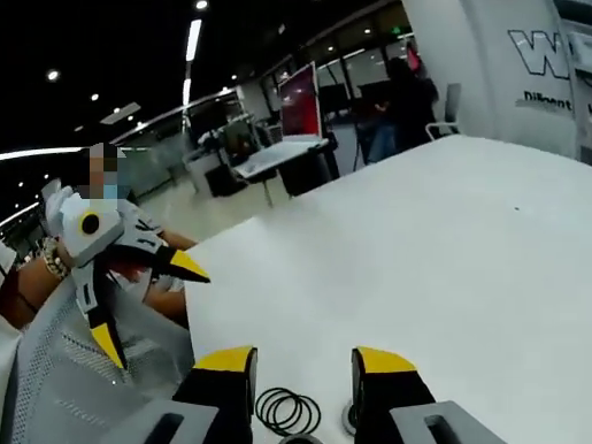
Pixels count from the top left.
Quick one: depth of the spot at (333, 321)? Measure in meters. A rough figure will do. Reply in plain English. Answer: From the viewpoint of this photo, the spot at (333, 321) is 0.27 meters away.
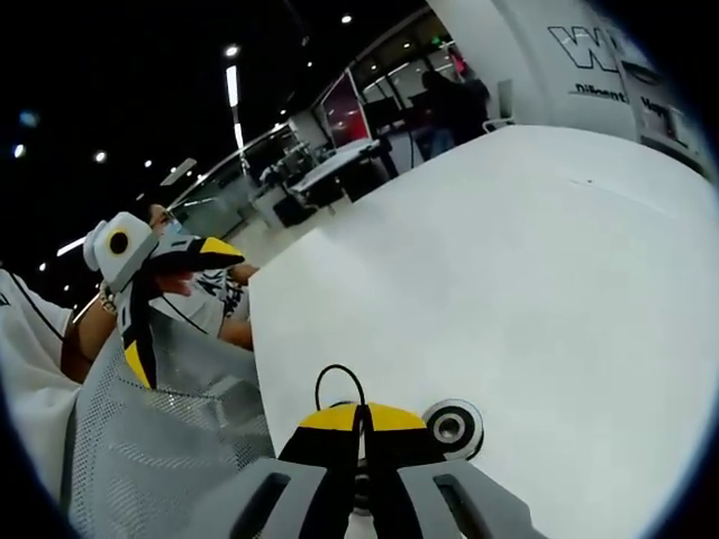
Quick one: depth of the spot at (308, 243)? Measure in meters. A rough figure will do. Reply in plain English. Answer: From the viewpoint of this photo, the spot at (308, 243) is 0.50 meters away.
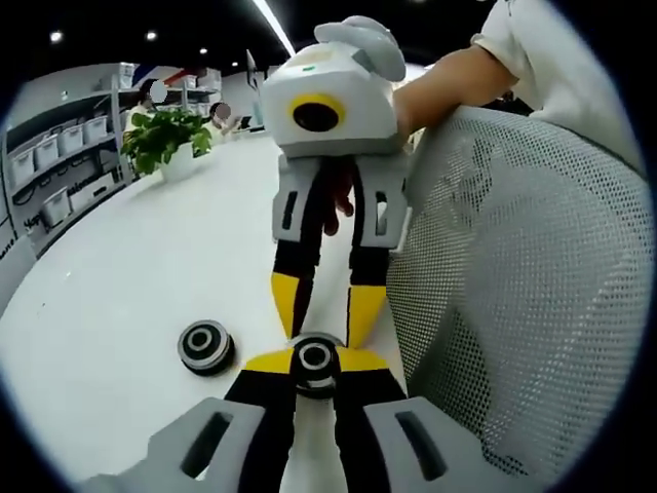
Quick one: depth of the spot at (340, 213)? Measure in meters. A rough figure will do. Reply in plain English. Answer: From the viewpoint of this photo, the spot at (340, 213) is 0.32 meters away.
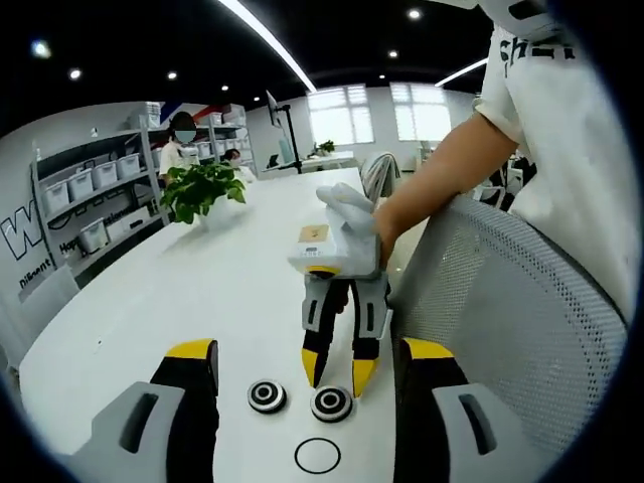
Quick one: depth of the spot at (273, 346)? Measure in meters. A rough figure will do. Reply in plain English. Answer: From the viewpoint of this photo, the spot at (273, 346) is 0.27 meters away.
